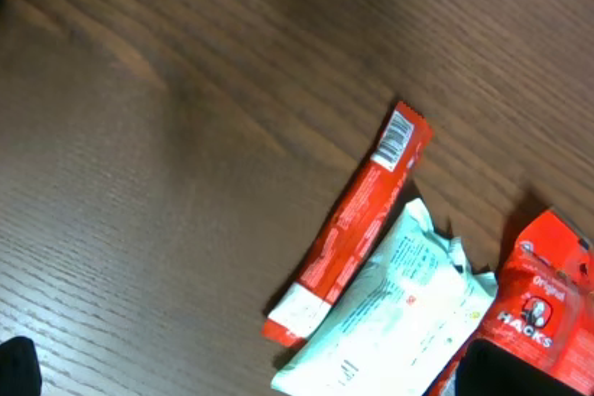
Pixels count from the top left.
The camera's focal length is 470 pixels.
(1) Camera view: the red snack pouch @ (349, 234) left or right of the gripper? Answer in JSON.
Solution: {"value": "right"}
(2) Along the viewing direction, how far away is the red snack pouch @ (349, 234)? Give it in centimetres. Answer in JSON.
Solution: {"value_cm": 26.8}
